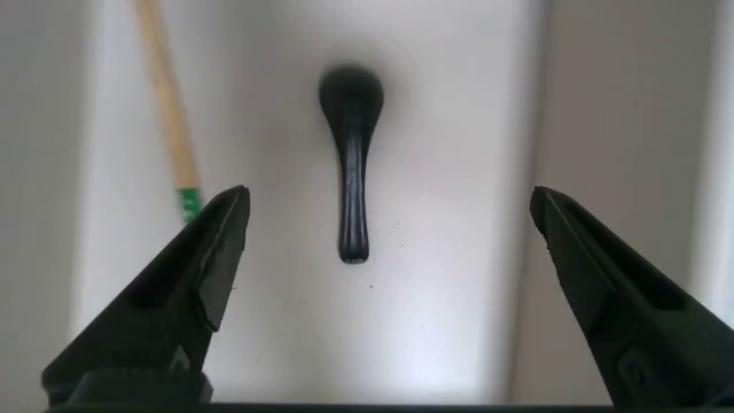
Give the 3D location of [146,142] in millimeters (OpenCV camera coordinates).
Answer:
(-161, -47, 274)

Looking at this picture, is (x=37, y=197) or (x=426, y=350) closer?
(x=37, y=197)

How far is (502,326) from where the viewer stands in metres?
0.295

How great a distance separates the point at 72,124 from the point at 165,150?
0.057 meters

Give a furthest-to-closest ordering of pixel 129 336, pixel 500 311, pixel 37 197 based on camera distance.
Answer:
pixel 500 311, pixel 37 197, pixel 129 336

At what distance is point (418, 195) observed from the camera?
0.281 meters

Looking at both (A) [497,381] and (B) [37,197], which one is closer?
(B) [37,197]

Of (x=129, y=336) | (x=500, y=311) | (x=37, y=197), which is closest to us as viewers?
(x=129, y=336)

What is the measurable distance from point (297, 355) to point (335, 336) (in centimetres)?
3.3

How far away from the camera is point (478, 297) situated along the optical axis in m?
0.293

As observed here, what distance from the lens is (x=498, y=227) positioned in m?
0.286

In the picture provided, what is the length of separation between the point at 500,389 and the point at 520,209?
0.145 metres

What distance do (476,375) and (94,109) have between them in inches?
13.70

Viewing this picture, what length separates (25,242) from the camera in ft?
0.714

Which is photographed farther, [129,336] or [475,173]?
[475,173]

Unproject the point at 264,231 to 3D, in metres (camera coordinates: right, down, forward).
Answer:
(-0.076, 0.018, 0.284)

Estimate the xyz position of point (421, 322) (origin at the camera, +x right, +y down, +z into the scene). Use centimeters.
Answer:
(4.3, 9.0, 29.3)

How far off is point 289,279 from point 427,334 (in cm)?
11.5

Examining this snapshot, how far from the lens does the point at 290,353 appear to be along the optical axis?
0.291 metres

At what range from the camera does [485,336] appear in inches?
11.64

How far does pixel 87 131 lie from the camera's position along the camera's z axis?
0.263 meters

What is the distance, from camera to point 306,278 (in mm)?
288

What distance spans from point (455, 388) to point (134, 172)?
0.969 ft
